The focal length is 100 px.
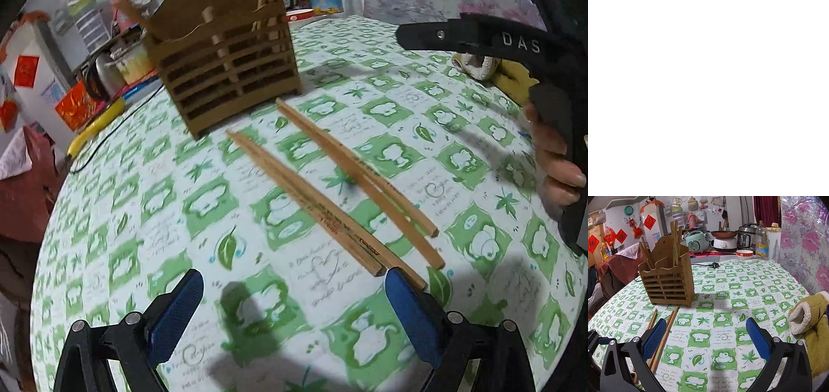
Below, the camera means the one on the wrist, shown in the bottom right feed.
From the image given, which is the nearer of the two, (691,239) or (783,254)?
(783,254)

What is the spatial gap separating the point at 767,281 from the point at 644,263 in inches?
17.40

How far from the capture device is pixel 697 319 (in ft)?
0.737

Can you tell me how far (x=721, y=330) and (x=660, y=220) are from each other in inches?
107.99

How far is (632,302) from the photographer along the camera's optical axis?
0.302 m

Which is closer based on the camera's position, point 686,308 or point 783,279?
point 686,308

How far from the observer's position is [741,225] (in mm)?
1673

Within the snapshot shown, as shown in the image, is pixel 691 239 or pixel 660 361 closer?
pixel 660 361

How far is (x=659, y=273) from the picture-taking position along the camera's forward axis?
8.78 inches

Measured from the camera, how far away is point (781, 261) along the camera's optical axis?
19.65 inches

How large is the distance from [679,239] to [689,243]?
73.3 centimetres

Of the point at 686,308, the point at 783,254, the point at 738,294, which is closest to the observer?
the point at 686,308

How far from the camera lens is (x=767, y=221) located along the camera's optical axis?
0.587m

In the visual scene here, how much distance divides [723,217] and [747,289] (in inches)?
88.52

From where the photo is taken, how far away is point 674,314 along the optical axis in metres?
0.244

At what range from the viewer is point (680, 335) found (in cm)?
19.1

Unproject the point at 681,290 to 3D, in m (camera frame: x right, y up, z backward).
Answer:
(-0.067, 0.007, -0.242)

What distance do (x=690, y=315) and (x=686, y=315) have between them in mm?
10

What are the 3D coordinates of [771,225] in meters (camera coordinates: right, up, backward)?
(0.534, 0.565, -0.542)

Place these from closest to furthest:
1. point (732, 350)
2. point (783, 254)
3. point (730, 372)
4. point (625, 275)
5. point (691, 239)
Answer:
point (730, 372) → point (732, 350) → point (783, 254) → point (691, 239) → point (625, 275)

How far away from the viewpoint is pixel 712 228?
78.05 inches

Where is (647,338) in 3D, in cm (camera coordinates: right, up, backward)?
(-5.2, -3.9, -6.6)

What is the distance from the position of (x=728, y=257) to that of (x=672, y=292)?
0.577 m
